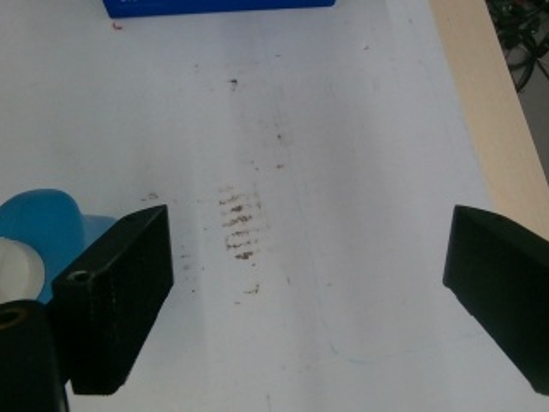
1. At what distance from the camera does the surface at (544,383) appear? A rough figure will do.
Looks like 7 cm.
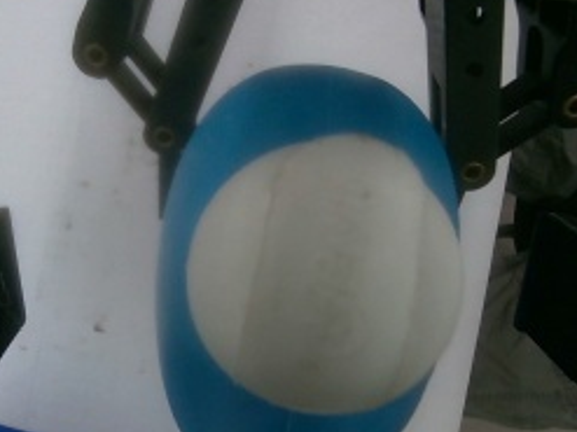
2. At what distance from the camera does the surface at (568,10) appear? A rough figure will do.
Looks like 8 cm.
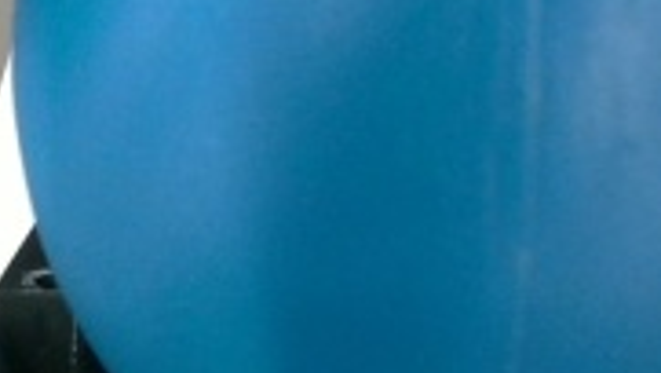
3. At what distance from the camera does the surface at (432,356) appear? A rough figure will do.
Looks like 5 cm.
